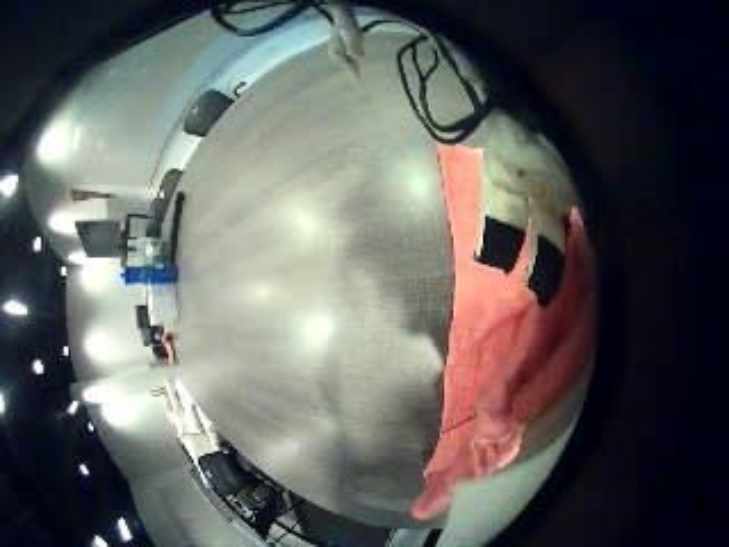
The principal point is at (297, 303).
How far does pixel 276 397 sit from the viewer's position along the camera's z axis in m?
0.26

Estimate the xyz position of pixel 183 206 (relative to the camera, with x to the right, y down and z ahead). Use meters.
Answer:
(-0.474, -0.408, 0.570)

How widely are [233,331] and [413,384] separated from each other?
31.1 centimetres

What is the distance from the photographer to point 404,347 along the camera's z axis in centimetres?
14.4

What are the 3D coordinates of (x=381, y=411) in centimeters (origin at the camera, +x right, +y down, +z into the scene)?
(9.5, 12.1, 15.8)

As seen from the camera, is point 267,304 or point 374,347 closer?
point 374,347

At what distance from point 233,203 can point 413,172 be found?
0.32 metres

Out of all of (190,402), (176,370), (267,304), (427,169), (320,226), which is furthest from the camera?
(190,402)

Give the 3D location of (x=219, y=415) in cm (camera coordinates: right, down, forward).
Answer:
(-23.9, 35.2, 44.4)

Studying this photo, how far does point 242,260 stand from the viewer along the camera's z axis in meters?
0.29

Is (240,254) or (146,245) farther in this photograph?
(146,245)

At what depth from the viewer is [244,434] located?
0.36 metres

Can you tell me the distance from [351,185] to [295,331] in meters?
0.20

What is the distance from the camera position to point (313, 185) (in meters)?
0.19

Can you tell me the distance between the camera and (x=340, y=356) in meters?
0.19

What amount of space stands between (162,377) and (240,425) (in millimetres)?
4598

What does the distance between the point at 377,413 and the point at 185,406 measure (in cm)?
264.2

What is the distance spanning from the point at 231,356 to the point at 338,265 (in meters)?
0.29

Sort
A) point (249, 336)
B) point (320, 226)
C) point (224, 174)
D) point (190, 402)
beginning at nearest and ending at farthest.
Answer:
point (320, 226), point (249, 336), point (224, 174), point (190, 402)

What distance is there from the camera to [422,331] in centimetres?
13.4

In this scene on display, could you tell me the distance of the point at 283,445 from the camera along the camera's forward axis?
10.48 inches

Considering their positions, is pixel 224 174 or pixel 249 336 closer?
pixel 249 336

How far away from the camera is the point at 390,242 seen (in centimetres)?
14.6
